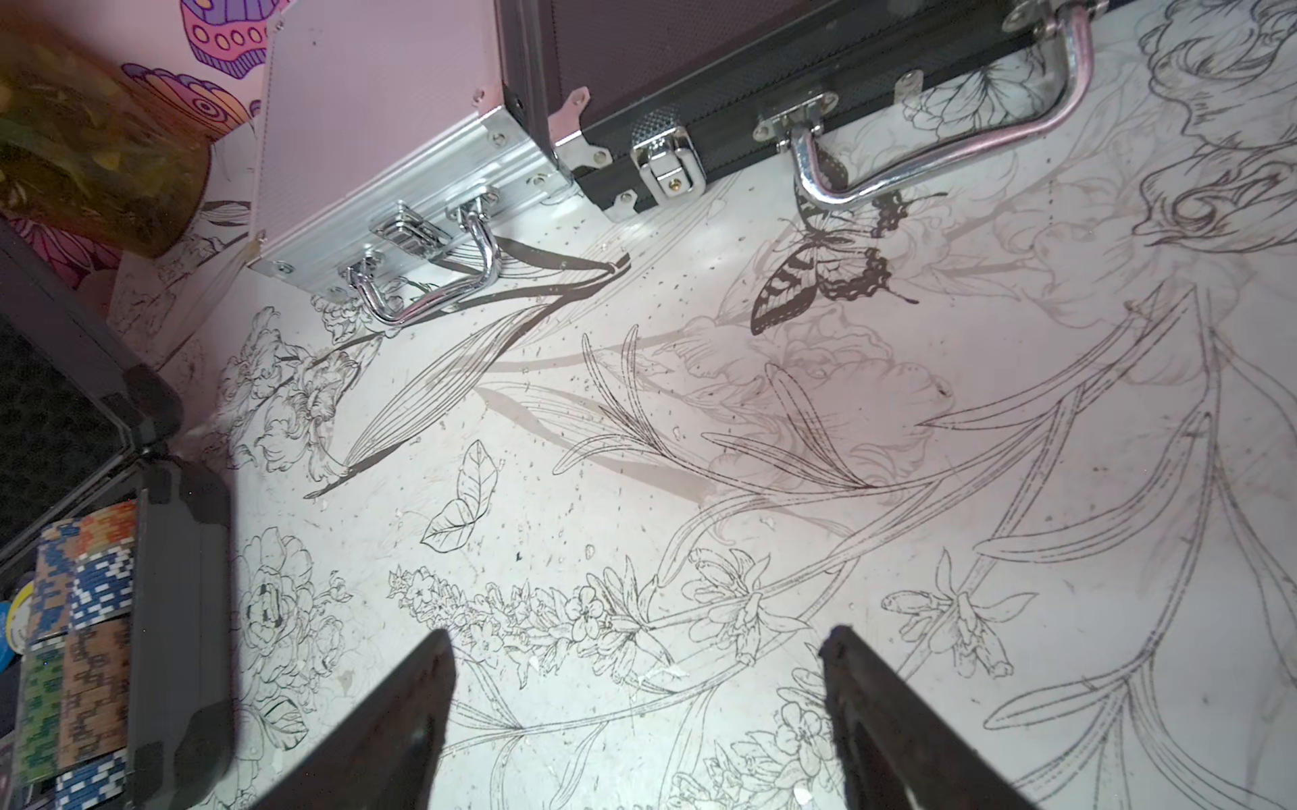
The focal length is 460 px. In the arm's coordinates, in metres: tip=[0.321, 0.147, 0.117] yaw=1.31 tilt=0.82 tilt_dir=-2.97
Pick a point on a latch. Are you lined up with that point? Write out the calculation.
Latch: at (664, 156)
Going straight down, the gripper lands at: (747, 595)
Gap right in the image ≈ -0.017 m
Gap up in the image ≈ 0.176 m
Image right, in the arm's axes = (cos(yaw), sin(yaw)) = (cos(1.31), sin(1.31)) = (0.258, 0.966)
Image up, in the arm's axes = (-sin(yaw), cos(yaw)) = (-0.966, 0.258)
Move = gap right · image right + gap up · image up = -0.017 · (0.258, 0.966) + 0.176 · (-0.966, 0.258) = (-0.174, 0.029) m
Goal = tip + move = (0.321, 0.147) + (-0.174, 0.029) = (0.147, 0.176) m
Length of the move = √((-0.174)² + 0.029²) = 0.176 m
Lined up (within 0.02 m)? 0.176 ≥ 0.02, so no
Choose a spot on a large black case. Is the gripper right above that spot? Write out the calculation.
Large black case: at (96, 417)
Going straight down, the gripper lands at: (747, 595)
Gap right in the image ≈ -0.422 m
Gap up in the image ≈ 0.093 m
Image right, in the arm's axes = (cos(yaw), sin(yaw)) = (cos(1.31), sin(1.31)) = (0.258, 0.966)
Image up, in the arm's axes = (-sin(yaw), cos(yaw)) = (-0.966, 0.258)
Move = gap right · image right + gap up · image up = -0.422 · (0.258, 0.966) + 0.093 · (-0.966, 0.258) = (-0.199, -0.384) m
Goal = tip + move = (0.321, 0.147) + (-0.199, -0.384) = (0.122, -0.237) m
Length of the move = √((-0.199)² + (-0.384)²) = 0.433 m
Lined up (within 0.02 m)? 0.433 ≥ 0.02, so no
